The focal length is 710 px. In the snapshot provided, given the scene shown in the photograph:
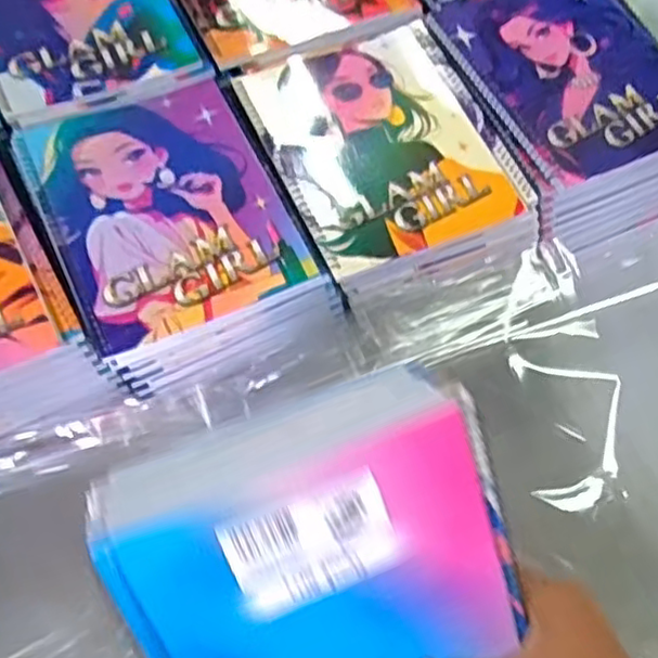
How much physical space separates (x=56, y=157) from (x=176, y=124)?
0.09 metres

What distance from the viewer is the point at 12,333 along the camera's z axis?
47.2cm

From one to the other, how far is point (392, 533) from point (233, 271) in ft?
0.84

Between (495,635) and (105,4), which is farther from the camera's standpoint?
(105,4)

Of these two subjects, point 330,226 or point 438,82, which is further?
point 438,82

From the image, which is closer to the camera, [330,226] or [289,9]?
[330,226]

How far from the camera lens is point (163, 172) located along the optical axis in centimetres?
53.4

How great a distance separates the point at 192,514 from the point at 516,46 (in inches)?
18.45

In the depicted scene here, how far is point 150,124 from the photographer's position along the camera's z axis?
0.56 metres

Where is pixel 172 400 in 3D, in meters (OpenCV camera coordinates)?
(-0.107, 0.053, 0.510)

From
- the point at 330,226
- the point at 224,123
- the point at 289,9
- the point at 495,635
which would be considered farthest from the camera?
the point at 289,9

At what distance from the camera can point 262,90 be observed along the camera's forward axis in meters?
0.57

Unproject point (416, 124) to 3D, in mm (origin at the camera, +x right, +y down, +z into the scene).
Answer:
(68, -146, 544)

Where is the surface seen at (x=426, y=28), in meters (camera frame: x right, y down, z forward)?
(0.081, -0.231, 0.595)

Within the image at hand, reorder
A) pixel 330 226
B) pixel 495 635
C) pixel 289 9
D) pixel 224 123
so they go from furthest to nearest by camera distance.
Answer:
pixel 289 9 → pixel 224 123 → pixel 330 226 → pixel 495 635

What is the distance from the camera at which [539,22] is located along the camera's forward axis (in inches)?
23.30

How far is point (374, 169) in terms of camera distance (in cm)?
52.4

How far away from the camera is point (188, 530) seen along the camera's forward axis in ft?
0.86

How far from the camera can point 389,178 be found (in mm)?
520

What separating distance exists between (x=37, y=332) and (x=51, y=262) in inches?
2.26

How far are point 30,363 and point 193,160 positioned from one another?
0.18 metres

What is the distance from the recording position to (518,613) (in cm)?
31.2

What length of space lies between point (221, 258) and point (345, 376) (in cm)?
12.3
